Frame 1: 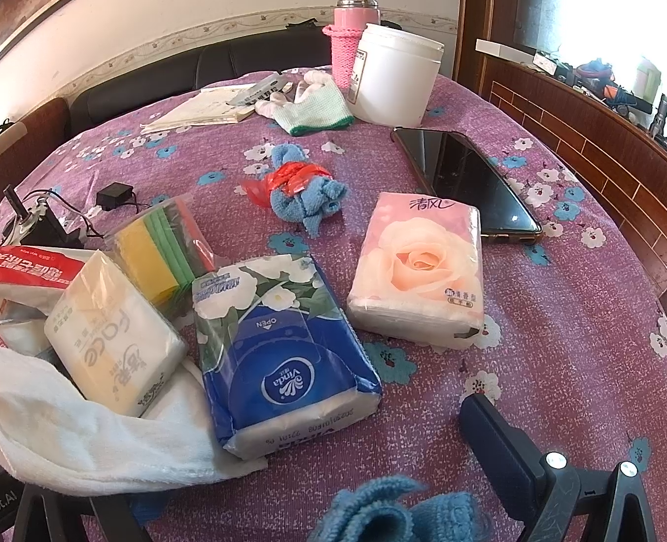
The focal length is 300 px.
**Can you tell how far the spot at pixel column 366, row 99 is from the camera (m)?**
0.267 m

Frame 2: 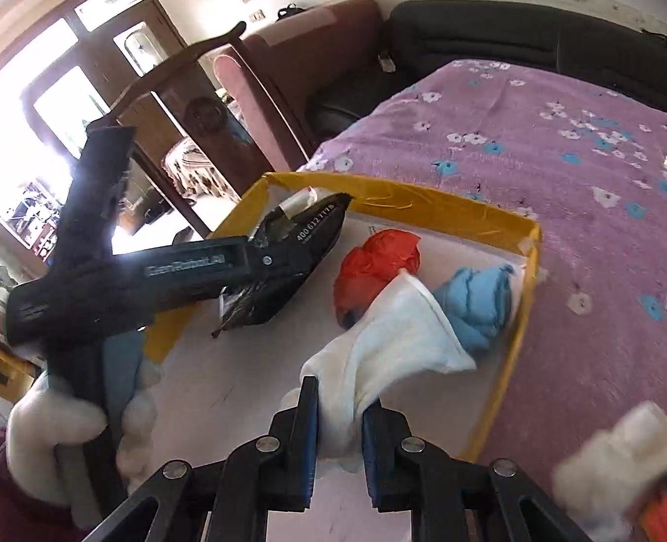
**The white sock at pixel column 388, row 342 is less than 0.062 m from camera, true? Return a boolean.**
false

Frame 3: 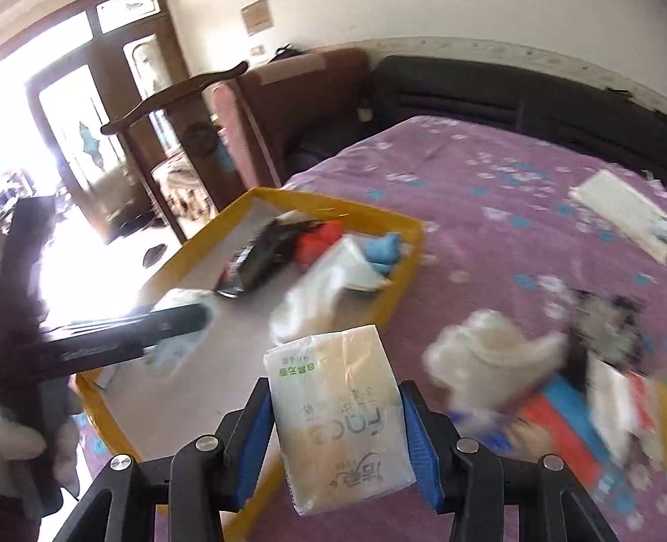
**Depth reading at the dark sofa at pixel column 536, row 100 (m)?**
0.979 m

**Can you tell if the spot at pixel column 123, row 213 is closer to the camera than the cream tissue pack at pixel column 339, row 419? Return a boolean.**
false

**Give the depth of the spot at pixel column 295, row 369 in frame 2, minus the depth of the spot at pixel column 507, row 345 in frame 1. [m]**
0.064 m

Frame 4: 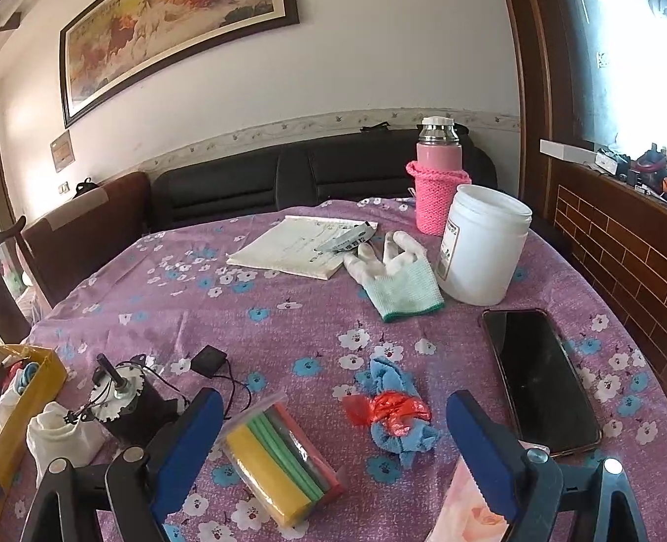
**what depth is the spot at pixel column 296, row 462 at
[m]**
0.152 m

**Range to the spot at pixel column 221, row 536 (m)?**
0.120 m

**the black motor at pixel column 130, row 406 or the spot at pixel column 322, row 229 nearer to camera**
the black motor at pixel column 130, row 406

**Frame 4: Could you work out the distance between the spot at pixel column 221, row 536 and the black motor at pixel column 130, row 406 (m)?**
0.108 m

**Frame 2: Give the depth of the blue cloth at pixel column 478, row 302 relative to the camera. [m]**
0.133 m

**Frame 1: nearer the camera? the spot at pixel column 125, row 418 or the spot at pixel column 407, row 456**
the spot at pixel column 125, row 418

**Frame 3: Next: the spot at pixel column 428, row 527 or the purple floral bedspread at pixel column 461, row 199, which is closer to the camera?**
the spot at pixel column 428, row 527

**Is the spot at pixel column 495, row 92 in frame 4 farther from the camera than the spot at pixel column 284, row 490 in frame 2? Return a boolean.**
true

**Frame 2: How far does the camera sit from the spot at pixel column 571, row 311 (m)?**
0.149 m

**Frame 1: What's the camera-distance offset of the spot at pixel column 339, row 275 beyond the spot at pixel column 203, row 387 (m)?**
0.053 m

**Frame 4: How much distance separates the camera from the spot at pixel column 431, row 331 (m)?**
0.261 m

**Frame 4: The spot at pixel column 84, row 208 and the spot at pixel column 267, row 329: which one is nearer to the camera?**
the spot at pixel column 267, row 329

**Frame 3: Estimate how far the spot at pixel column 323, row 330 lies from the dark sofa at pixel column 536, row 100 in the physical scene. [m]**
1.458 m

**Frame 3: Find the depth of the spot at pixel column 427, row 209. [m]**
0.357 m

